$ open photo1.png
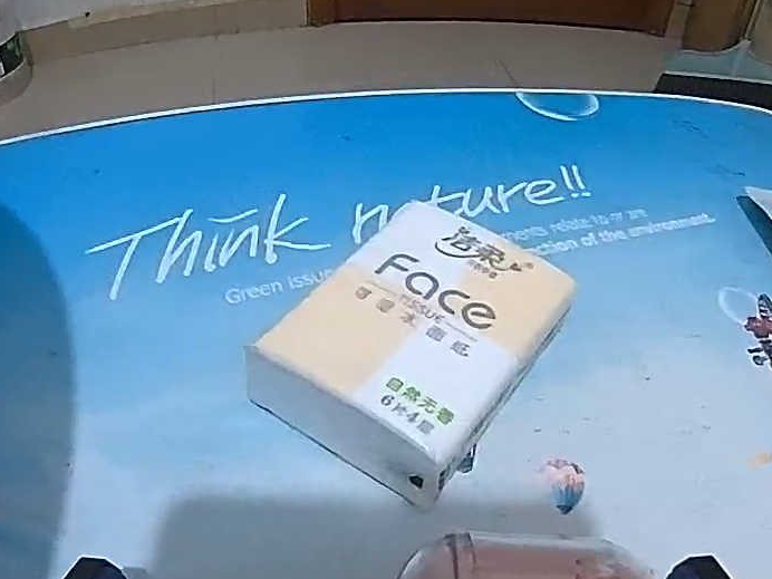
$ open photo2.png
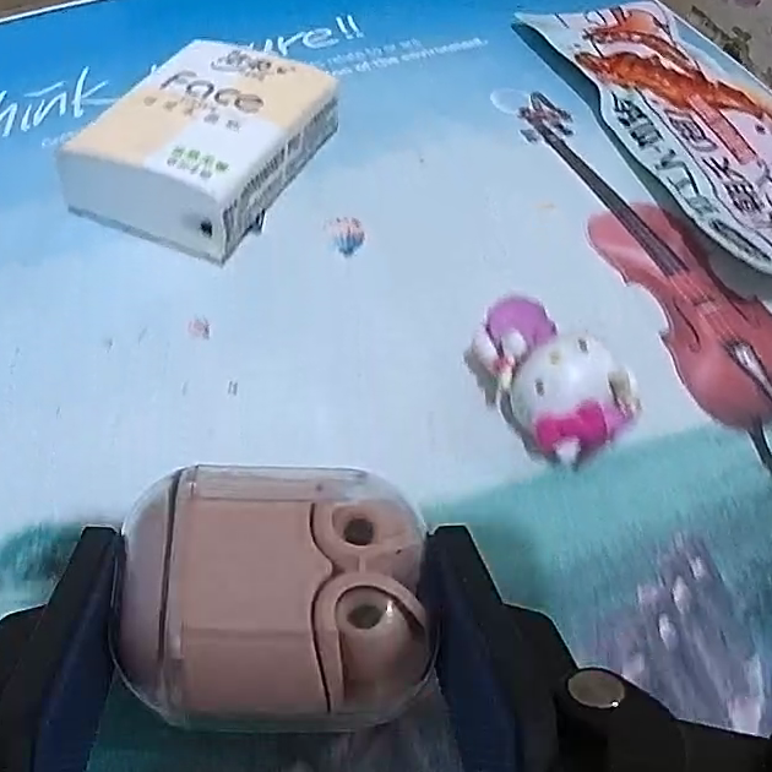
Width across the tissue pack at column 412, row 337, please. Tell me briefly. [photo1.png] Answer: Looks like 4.6 centimetres.
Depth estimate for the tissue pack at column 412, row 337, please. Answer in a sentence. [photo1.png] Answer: Its depth is about 13.8 centimetres.
